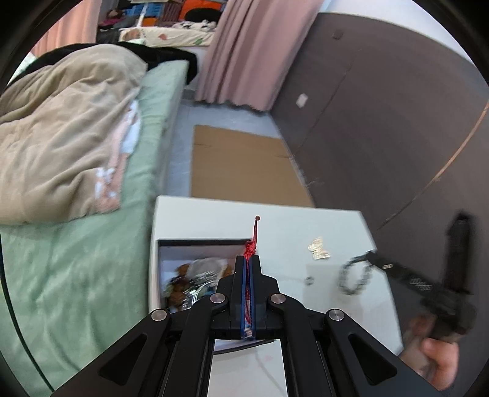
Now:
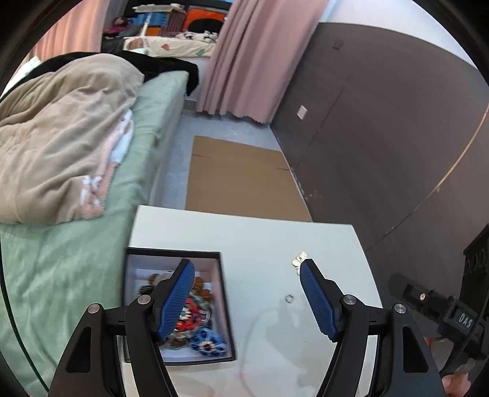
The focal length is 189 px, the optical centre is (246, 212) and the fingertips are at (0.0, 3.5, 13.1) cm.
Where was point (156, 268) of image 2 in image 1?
[183, 258]
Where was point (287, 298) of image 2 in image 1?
[307, 281]
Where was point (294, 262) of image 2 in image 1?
[310, 247]
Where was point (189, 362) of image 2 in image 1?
[215, 351]
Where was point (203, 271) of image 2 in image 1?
[231, 258]
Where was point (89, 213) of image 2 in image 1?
[105, 206]
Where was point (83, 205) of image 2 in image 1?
[99, 198]
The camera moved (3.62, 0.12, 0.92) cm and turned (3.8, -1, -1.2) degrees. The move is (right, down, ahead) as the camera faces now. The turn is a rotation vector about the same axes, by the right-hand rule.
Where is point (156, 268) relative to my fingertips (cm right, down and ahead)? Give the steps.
In image 1: (183, 258)
Lens distortion: too large to triangulate
Depth ≈ 19.8 cm
Right of the camera ≈ -10.6 cm
Down from the camera ≈ 6.7 cm
From the fingertips = (right, down, depth) − fingertips = (-10.6, 6.7, 19.8) − (0.0, 3.5, 13.1) = (-10.6, 3.2, 6.7) cm
Between the fingers? no
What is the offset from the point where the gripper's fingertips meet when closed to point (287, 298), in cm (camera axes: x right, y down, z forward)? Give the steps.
In image 1: (307, 281)
Lens distortion: too large to triangulate
Depth ≈ 24.7 cm
Right of the camera ≈ 6.0 cm
Down from the camera ≈ 12.5 cm
From the fingertips = (right, down, depth) − fingertips = (6.0, 12.5, 24.7) − (0.0, 3.5, 13.1) = (6.0, 9.0, 11.6) cm
Between the fingers? no
